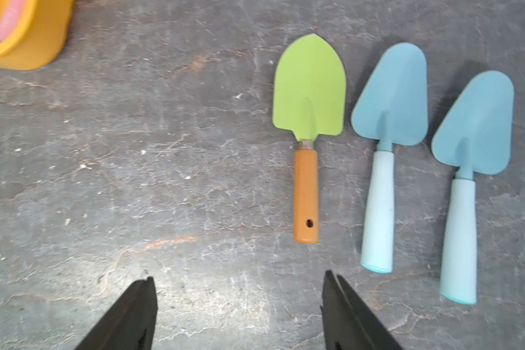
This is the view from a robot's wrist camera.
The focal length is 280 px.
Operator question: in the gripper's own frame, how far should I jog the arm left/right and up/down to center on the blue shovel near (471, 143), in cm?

22.9 right, 3.0 down

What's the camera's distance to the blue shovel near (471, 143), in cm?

26.9

